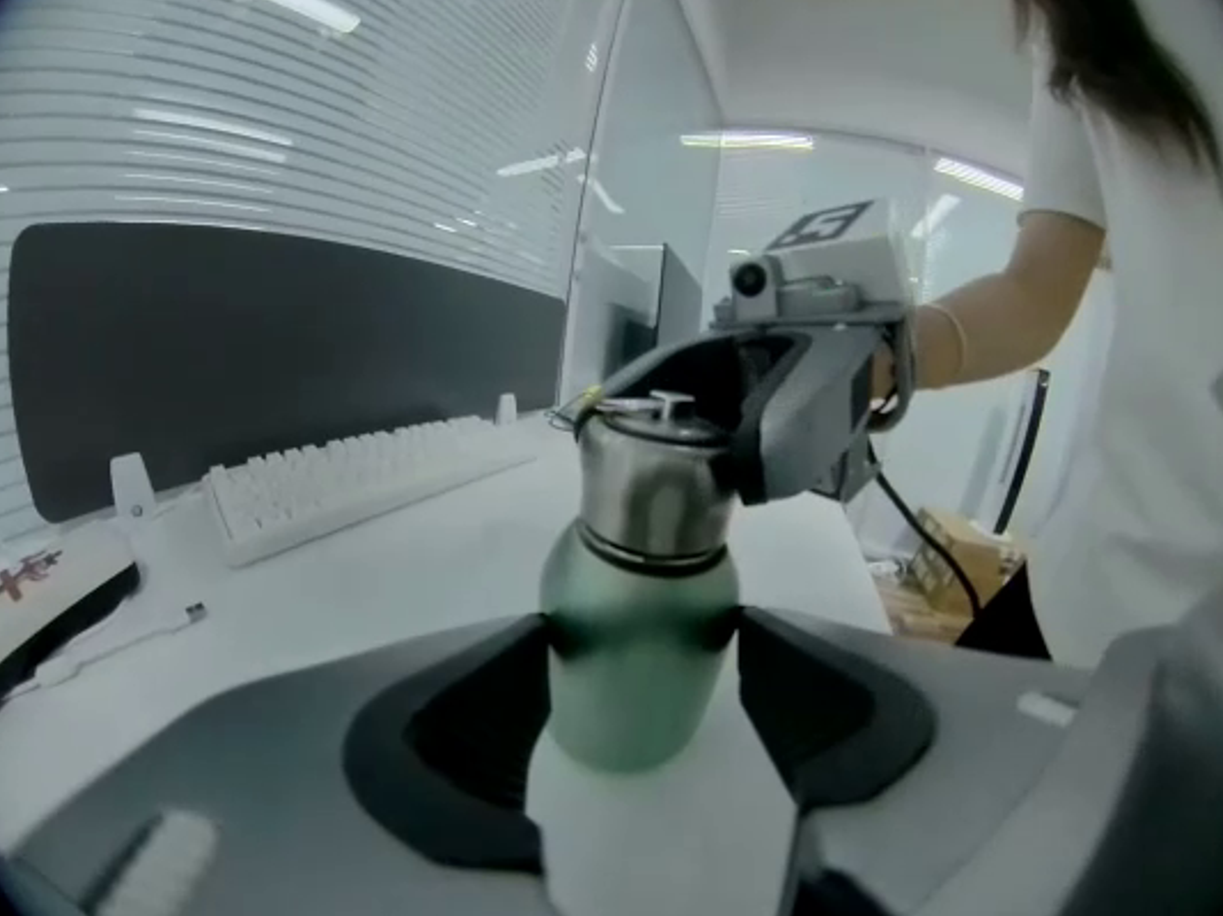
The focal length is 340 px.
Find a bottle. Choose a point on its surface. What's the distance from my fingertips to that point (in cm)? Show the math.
Where the fingertips would meet: at (657, 604), depth ≈ 11.0 cm
Bottle: at (641, 598), depth ≈ 7.9 cm
Ahead = object depth - fingertip depth = 7.9 - 11.0 = -3.1 cm
Right of the fingertips ≈ -0.6 cm
Down from the fingertips ≈ -1.7 cm
Total distance = sqrt(ahead^2 + right^2 + down^2) = sqrt((-3.1)^2 + (-0.6)^2 + (-1.7)^2) = 3.6 cm
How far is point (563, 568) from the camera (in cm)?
8.9
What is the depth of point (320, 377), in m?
0.30
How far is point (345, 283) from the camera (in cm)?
30.0
